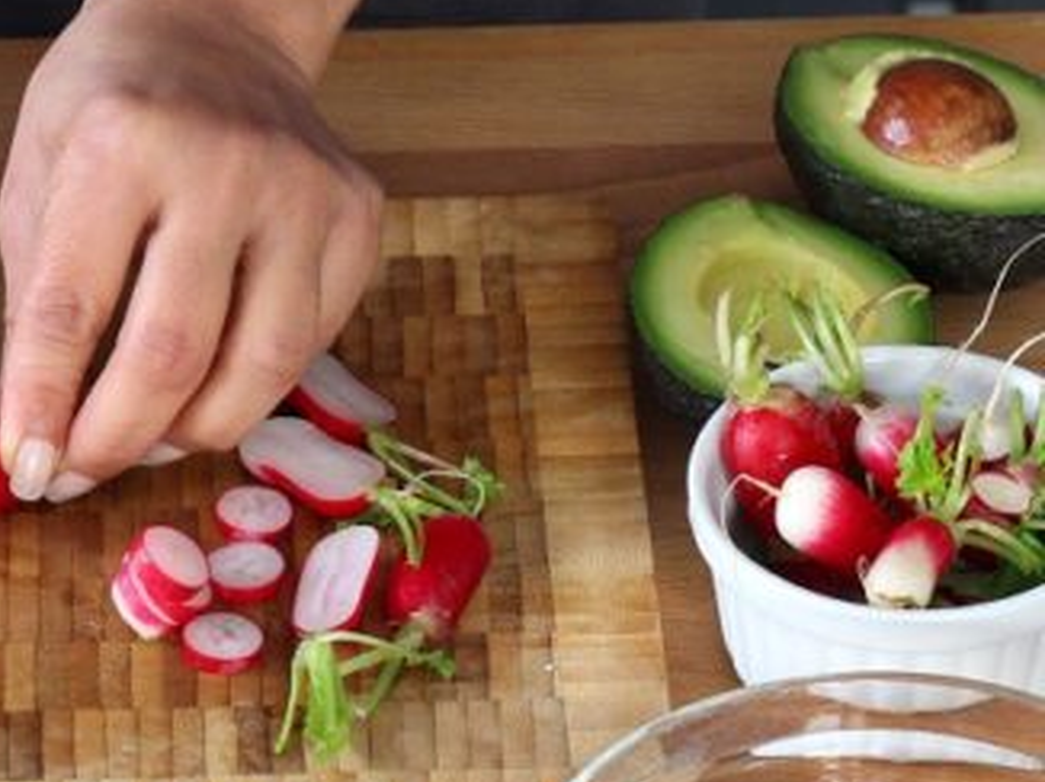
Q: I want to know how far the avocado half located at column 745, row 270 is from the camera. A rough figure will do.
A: 154 centimetres.
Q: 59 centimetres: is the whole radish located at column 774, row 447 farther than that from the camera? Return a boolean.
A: True
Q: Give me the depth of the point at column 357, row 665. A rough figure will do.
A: 144 centimetres.
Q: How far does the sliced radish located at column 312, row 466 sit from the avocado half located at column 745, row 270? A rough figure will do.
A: 14 centimetres.
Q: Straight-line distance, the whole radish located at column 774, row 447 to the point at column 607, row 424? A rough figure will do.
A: 12 centimetres.
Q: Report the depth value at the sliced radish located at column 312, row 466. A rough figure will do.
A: 151 centimetres.
